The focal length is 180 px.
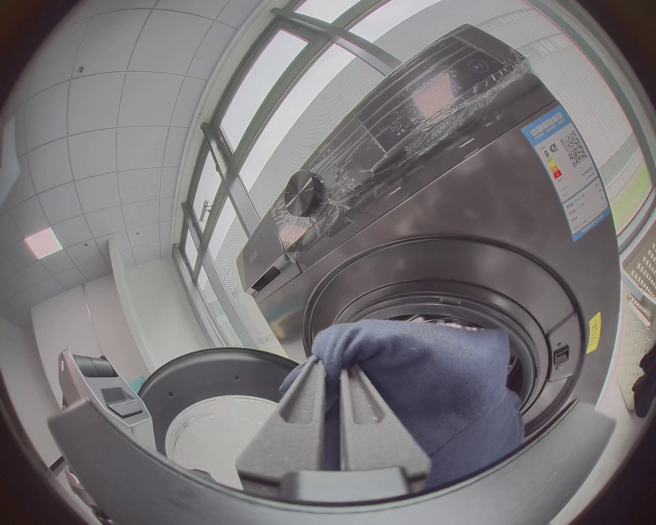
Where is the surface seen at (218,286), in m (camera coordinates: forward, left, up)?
(2.366, 1.633, -0.355)

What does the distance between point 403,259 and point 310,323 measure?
0.200m

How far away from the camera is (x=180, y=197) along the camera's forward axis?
2240 mm

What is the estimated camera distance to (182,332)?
2.720 meters

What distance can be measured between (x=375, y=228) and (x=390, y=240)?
21 millimetres

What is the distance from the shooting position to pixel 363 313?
0.231 m

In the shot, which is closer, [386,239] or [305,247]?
[386,239]

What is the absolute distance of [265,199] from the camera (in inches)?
55.72

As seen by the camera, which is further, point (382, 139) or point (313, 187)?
point (313, 187)

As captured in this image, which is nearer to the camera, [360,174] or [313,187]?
[360,174]

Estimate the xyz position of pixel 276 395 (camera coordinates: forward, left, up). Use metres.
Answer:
(0.267, 0.094, -0.241)

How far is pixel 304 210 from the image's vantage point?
20.9cm

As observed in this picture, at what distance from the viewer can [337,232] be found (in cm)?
21.0

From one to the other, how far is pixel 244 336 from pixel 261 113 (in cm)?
269.9

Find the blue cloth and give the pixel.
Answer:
[423,368]

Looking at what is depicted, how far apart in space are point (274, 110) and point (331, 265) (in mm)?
1559

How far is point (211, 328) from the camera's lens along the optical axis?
2.998 metres

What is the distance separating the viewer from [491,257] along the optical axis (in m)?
0.129
